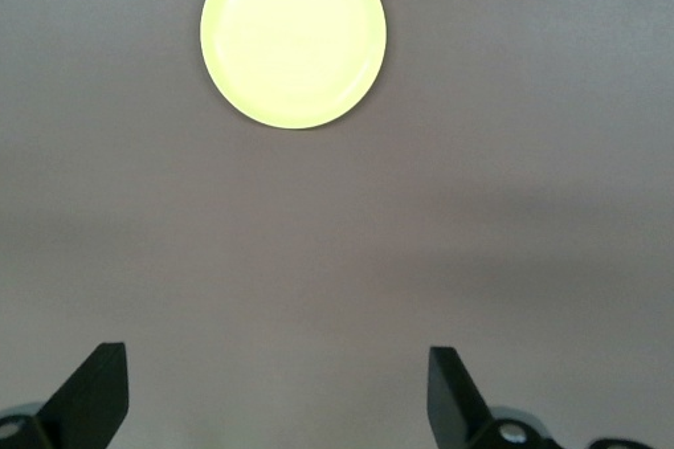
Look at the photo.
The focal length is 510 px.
Operator: remaining fingertip advance to the yellow plate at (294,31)?
A) 15 inches
B) 25 inches
Robot: A) 15 inches
Operator: Up or down in the image to point at the yellow plate?
A) down
B) up
Robot: B) up
